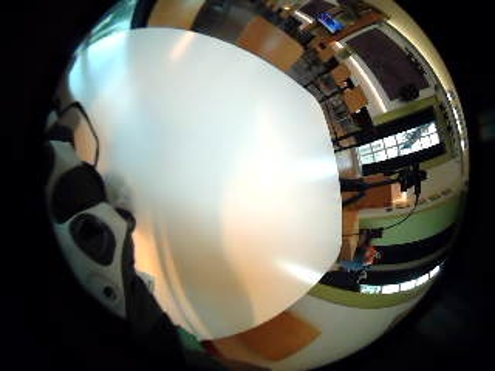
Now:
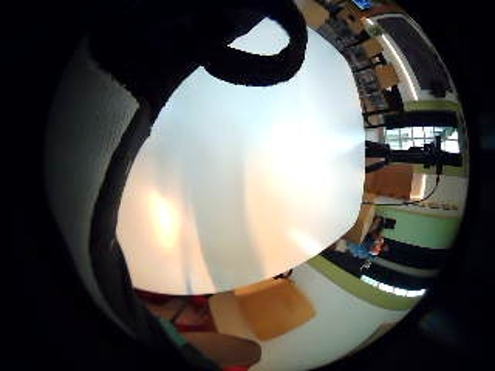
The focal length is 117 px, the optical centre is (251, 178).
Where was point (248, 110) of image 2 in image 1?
[225, 201]
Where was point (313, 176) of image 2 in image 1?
[290, 239]
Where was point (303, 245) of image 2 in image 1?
[288, 292]
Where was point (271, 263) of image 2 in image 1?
[260, 311]
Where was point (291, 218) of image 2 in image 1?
[273, 278]
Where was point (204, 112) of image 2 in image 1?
[184, 210]
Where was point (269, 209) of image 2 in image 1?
[252, 277]
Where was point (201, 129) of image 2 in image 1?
[184, 227]
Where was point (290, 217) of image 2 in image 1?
[271, 277]
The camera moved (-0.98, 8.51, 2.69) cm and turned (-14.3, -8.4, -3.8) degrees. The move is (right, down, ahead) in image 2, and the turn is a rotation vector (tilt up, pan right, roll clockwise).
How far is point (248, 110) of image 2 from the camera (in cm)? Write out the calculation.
Same point in image 1: (225, 201)
Lens distortion: too large to triangulate
Estimated depth ≈ 15.1 cm
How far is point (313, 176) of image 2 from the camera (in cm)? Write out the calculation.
Same point in image 1: (290, 239)
Lens distortion: too large to triangulate
Estimated depth ≈ 21.5 cm
